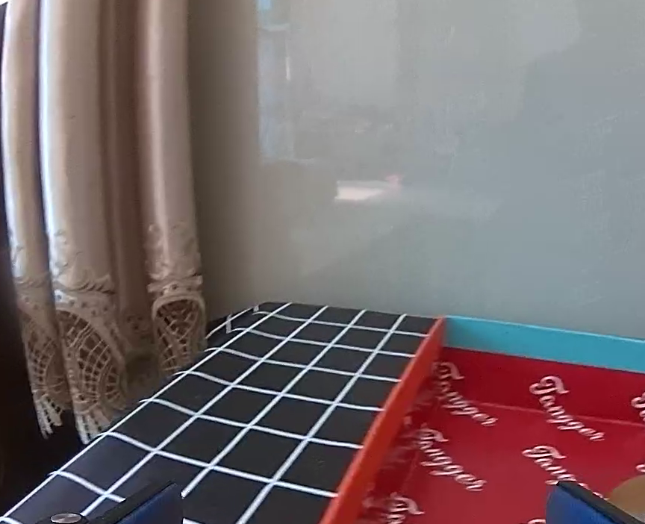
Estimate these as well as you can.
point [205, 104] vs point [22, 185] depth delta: 10.9 cm.
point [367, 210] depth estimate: 57.3 cm.
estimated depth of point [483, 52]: 49.9 cm.
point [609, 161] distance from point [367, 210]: 24.7 cm.
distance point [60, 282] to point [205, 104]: 25.3 cm.
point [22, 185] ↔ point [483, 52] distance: 46.8 cm.
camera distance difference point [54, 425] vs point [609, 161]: 8.2 cm.
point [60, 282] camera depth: 51.5 cm.
